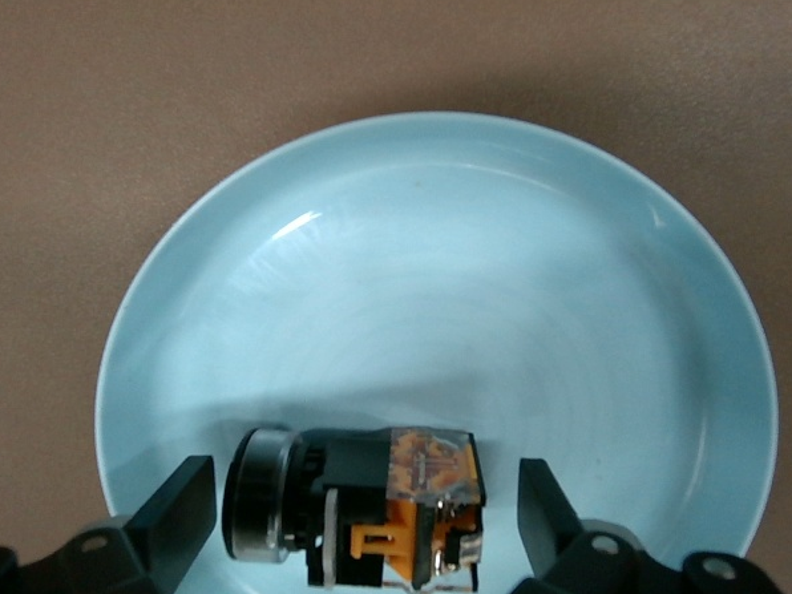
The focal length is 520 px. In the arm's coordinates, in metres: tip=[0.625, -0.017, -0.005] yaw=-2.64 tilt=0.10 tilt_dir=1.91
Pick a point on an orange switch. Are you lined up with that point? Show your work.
Orange switch: pixel (368, 510)
Going straight down, the gripper lands at: (366, 486)
Offset right in the picture ≈ 0.004 m
Offset up in the picture ≈ 0.015 m (measured in the arm's xy plane; from this camera angle, the point appears below the landing spot)
Picture right, in the arm's axes = (cos(yaw), sin(yaw)) = (cos(-2.64), sin(-2.64)) = (-0.877, -0.481)
Picture up, in the arm's axes = (-sin(yaw), cos(yaw)) = (0.481, -0.877)
Move = offset right × picture right + offset up × picture up = 0.004 × (-0.877, -0.481) + 0.015 × (0.481, -0.877) = (0.004, -0.015) m
New position = tip + move = (0.625, -0.017) + (0.004, -0.015) = (0.629, -0.032) m
Distance to move = √(0.004² + (-0.015)²) = 0.016 m
Lined up (within 0.02 m)? 0.016 < 0.02, so yes
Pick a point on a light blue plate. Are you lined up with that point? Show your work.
Light blue plate: pixel (501, 286)
Going straight down, the gripper lands at: (366, 486)
Offset right in the picture ≈ 0.040 m
Offset up in the picture ≈ 0.066 m
Picture right, in the arm's axes = (cos(yaw), sin(yaw)) = (cos(-2.64), sin(-2.64)) = (-0.877, -0.481)
Picture up, in the arm's axes = (-sin(yaw), cos(yaw)) = (0.481, -0.877)
Move = offset right × picture right + offset up × picture up = 0.040 × (-0.877, -0.481) + 0.066 × (0.481, -0.877) = (-0.003, -0.077) m
New position = tip + move = (0.625, -0.017) + (-0.003, -0.077) = (0.622, -0.094) m
Distance to move = √((-0.003)² + (-0.077)²) = 0.077 m
Lined up (within 0.02 m)? 0.077 ≥ 0.02, so no
